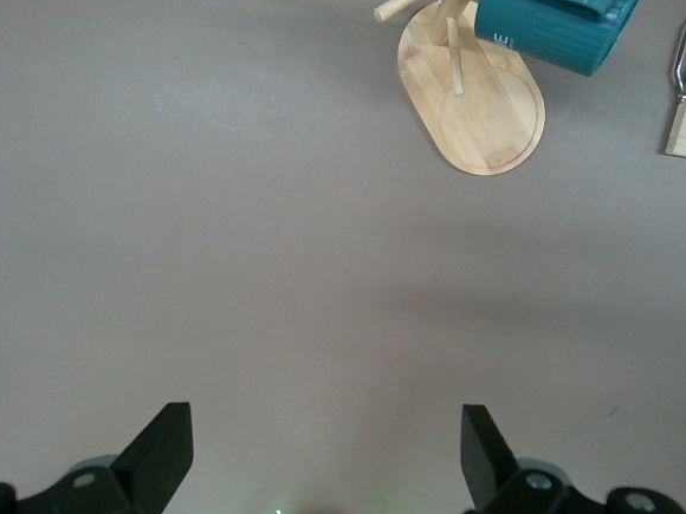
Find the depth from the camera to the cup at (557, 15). about 31.5 cm
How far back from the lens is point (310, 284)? about 62.7 cm
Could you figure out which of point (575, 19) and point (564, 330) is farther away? point (564, 330)
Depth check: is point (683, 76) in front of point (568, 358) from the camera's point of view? yep
